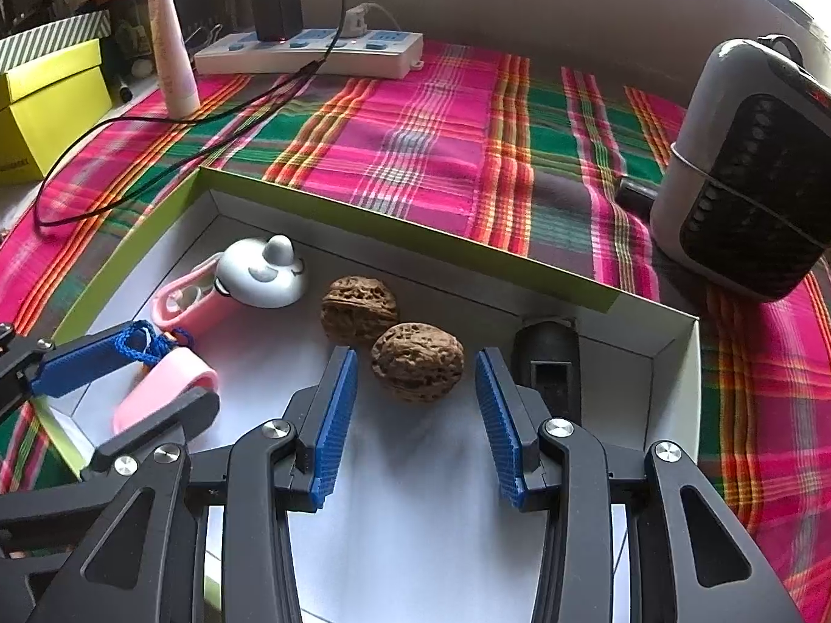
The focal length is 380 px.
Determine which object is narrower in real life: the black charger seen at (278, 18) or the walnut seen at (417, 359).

The walnut

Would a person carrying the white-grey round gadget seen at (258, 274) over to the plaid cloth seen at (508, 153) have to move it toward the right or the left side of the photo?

Right

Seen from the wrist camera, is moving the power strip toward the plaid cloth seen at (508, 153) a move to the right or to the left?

Right

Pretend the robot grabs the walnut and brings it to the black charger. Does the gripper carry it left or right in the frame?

Left

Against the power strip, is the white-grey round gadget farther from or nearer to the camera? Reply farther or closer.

Closer

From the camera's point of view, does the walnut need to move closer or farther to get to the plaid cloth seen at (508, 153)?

Farther

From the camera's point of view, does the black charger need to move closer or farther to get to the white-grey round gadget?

Closer

